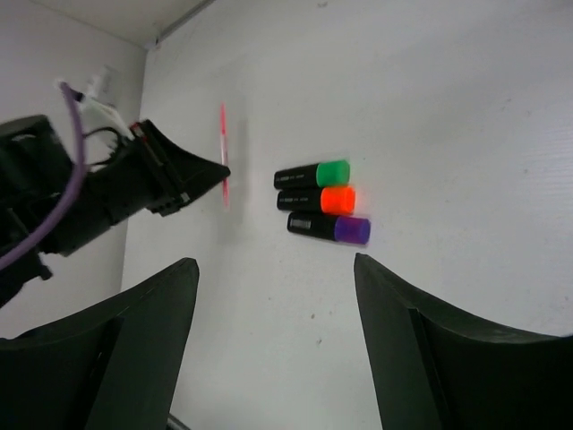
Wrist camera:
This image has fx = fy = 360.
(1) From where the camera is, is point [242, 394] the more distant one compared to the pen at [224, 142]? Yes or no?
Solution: No.
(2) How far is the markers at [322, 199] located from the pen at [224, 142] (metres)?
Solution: 0.226 metres.
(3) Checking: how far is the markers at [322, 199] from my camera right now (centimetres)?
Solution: 37.1 centimetres.
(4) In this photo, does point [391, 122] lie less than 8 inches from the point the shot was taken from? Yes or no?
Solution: No.
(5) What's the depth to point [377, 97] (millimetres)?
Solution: 358 millimetres.
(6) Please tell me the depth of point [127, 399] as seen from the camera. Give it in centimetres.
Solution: 8.5 centimetres.
